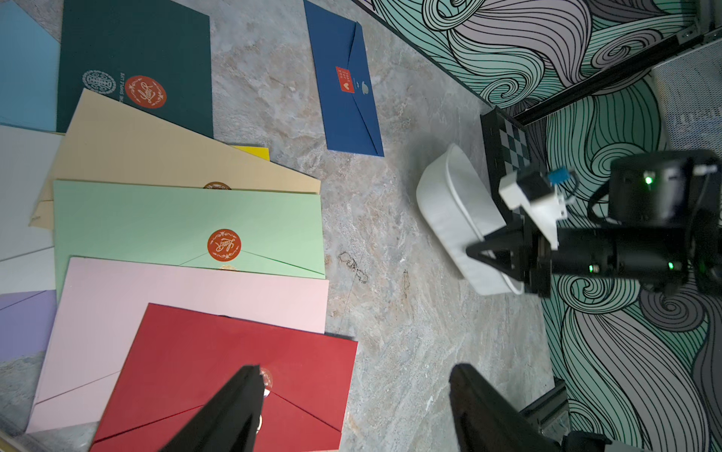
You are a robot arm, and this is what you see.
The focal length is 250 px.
Input: How far does the fanned coloured paper sealed envelopes seen at [186, 231] sit to either side of the jaws? Answer in cm.
Output: left 16.1 cm
Input: How far ahead of the fingertips, along the approach axis, is the fanned coloured paper sealed envelopes seen at [186, 231]? Answer in cm.
Output: 15.1 cm
